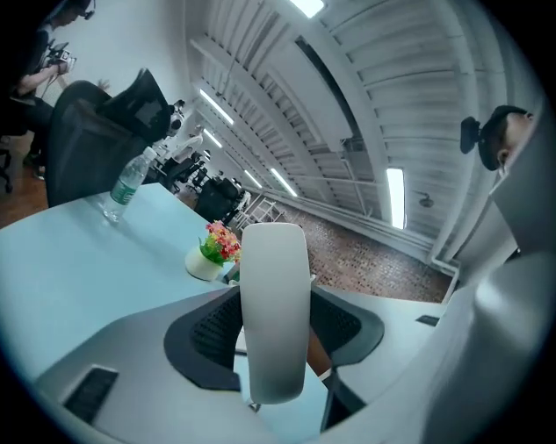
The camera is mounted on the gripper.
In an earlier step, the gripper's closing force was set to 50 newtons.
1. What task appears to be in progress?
A gripper appears to be holding or positioned around a pale, elongated object, although the exact task is unclear.
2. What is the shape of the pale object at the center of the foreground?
An elongated, rounded rectangle
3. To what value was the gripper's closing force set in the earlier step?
50 newtons
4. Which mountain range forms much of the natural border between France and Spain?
The Pyrenees form much of the natural border between France and Spain.
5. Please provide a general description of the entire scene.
The photo shows a wide-angle view of a large indoor space with a white beamed ceiling, bright strip lights and a brick wall in the background. A pale table holds a clear bottle and a pot of colorful flowers, with a dark chair beside it. Parts of people are visible near the edges, and a gripper with a pale central piece occupies the foreground.
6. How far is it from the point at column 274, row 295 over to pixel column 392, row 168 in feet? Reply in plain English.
The vector from the point at column 274, row 295 to pixel column 392, row 168 has a length of 6.1 feet.
